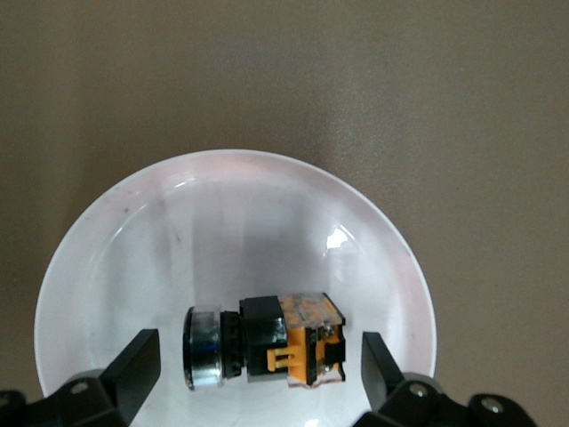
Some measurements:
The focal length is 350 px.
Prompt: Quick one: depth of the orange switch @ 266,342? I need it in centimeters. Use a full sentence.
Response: Looking through the camera, the orange switch @ 266,342 is about 14.2 cm away.

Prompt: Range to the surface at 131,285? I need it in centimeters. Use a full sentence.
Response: Measured from the camera, the surface at 131,285 is 17.1 cm away.

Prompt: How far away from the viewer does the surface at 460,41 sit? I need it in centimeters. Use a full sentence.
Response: In camera coordinates, the surface at 460,41 has a depth of 16.0 cm.

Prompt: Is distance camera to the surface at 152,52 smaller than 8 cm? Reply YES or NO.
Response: NO

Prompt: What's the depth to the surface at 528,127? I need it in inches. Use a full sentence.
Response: The surface at 528,127 sits 6.5 in from the camera.

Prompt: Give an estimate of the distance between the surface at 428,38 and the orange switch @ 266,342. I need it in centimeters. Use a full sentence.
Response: distance from the surface at 428,38 to the orange switch @ 266,342 is roughly 15.6 cm

